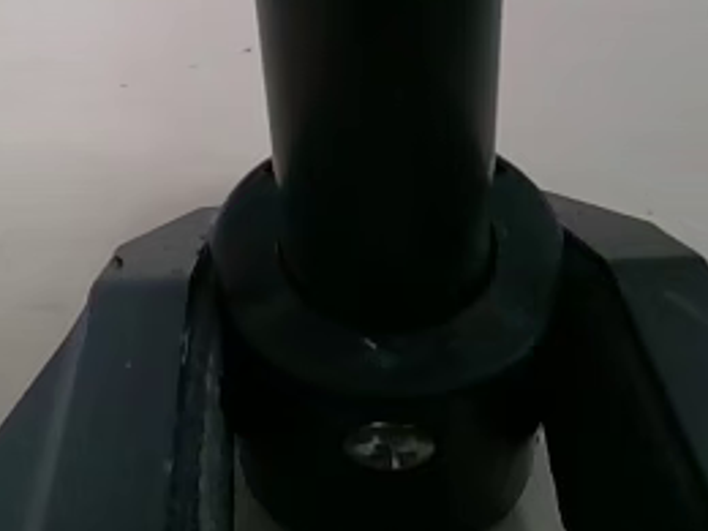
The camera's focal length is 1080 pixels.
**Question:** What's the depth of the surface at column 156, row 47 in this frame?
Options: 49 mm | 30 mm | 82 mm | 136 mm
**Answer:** 136 mm

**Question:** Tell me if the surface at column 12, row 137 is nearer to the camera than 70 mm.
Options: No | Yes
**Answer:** No

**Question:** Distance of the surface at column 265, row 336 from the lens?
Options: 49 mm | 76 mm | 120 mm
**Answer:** 76 mm

